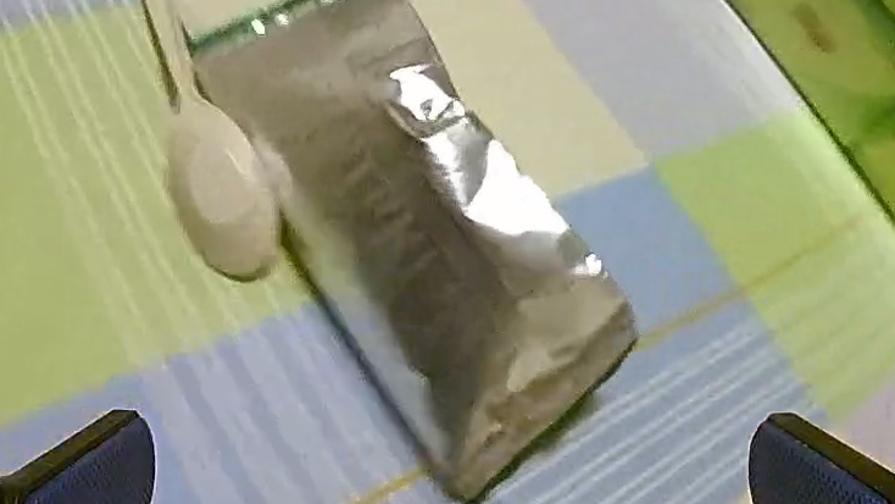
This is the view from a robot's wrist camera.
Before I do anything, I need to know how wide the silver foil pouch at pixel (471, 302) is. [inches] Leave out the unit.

3

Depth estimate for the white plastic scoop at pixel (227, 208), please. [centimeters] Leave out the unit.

30

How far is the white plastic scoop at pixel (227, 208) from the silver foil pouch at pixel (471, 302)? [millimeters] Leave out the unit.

86

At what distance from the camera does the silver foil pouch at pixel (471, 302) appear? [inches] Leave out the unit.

11

